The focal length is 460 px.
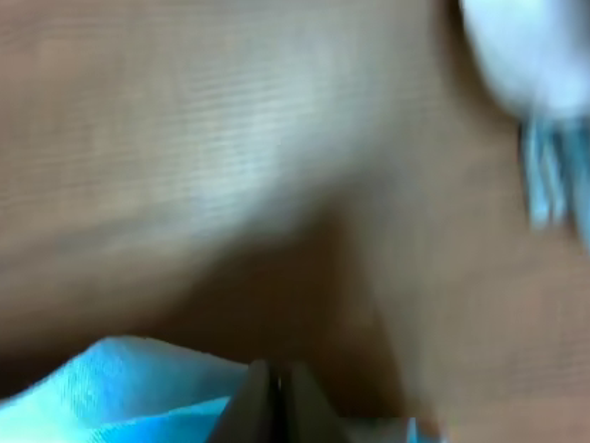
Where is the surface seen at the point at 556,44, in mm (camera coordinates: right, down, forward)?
(86, -58, 152)

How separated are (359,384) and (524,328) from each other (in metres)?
0.080

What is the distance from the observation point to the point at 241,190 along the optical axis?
211 millimetres

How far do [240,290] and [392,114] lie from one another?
10.6cm

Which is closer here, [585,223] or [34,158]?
[585,223]

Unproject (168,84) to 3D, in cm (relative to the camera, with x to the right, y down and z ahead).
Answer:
(-5.8, -6.2, 20.6)

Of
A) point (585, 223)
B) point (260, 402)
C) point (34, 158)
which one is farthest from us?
point (34, 158)

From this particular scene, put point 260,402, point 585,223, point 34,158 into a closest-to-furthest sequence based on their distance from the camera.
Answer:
point 260,402, point 585,223, point 34,158

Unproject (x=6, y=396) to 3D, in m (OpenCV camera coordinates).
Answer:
(-0.145, 0.088, 0.225)

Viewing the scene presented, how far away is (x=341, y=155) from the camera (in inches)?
8.22

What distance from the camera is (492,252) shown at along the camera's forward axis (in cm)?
21.3

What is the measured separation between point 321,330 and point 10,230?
6.15 inches

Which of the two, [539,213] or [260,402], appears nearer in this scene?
[260,402]

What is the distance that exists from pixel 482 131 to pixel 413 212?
4.7 cm

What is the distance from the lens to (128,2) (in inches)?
7.96

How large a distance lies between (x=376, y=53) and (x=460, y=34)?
0.121ft

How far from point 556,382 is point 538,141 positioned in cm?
11.4

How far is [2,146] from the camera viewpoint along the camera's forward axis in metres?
0.211

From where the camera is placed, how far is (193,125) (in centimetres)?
20.8

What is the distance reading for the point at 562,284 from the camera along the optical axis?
214 mm

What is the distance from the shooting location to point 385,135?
0.207 metres

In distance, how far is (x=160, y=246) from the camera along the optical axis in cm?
21.5

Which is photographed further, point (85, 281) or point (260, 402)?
point (85, 281)
